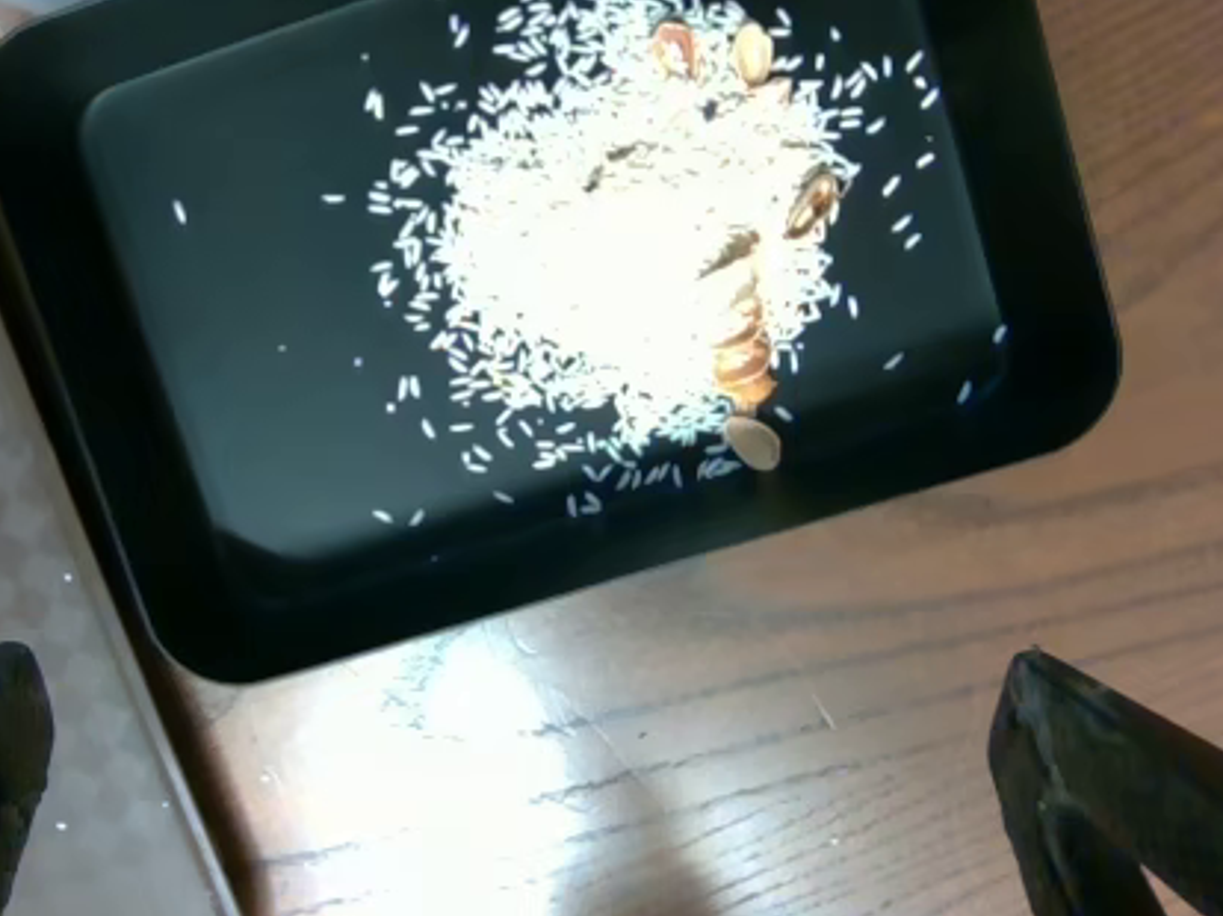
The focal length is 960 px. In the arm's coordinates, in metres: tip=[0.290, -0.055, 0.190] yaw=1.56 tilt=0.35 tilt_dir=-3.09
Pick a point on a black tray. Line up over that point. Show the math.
Black tray: at (178, 93)
Where the gripper would land: (528, 447)
Offset right in the picture ≈ -0.105 m
Offset up in the picture ≈ 0.108 m
Picture right, in the arm's axes = (cos(yaw), sin(yaw)) = (cos(1.56), sin(1.56)) = (0.011, 1.000)
Picture up, in the arm's axes = (-sin(yaw), cos(yaw)) = (-1.000, 0.011)
Move = offset right × picture right + offset up × picture up = -0.105 × (0.011, 1.000) + 0.108 × (-1.000, 0.011) = (-0.109, -0.104) m
Target = tip + move = (0.290, -0.055) + (-0.109, -0.104) = (0.181, -0.159) m
Length of the move = √((-0.109)² + (-0.104)²) = 0.151 m
Lined up already (within 0.02 m)? 0.151 ≥ 0.02, so no
